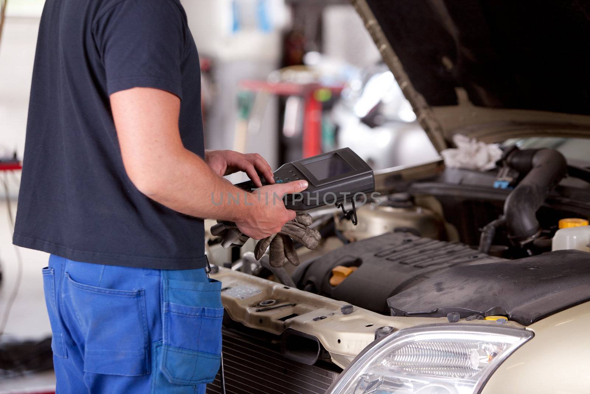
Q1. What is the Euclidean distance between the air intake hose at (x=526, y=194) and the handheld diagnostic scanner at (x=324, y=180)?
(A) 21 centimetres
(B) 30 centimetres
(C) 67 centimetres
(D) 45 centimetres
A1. (C) 67 centimetres

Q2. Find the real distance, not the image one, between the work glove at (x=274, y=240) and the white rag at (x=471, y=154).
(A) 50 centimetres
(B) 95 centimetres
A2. (B) 95 centimetres

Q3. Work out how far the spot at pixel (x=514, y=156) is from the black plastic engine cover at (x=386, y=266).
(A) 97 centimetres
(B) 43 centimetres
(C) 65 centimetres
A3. (C) 65 centimetres

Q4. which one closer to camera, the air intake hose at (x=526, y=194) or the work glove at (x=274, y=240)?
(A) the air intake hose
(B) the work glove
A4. (B) the work glove

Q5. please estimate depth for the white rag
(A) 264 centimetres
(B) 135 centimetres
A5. (A) 264 centimetres

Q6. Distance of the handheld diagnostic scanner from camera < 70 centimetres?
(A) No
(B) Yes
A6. (A) No

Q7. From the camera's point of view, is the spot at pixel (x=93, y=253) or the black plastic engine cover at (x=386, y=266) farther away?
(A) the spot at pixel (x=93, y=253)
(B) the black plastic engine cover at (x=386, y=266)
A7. (B) the black plastic engine cover at (x=386, y=266)

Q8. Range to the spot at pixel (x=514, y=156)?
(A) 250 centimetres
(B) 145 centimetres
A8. (A) 250 centimetres

